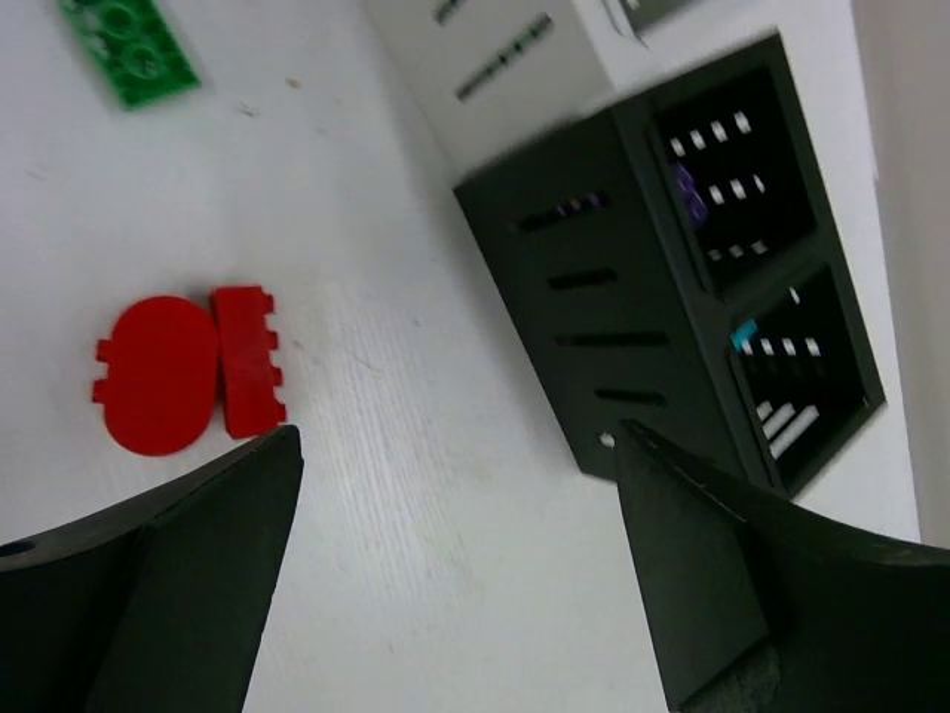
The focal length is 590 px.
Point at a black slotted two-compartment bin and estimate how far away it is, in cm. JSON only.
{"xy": [658, 238], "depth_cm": 21.9}
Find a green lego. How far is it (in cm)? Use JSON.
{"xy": [126, 36], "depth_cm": 22.8}
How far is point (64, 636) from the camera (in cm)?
6.5
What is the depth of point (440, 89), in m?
0.288
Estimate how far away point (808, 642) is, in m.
0.062
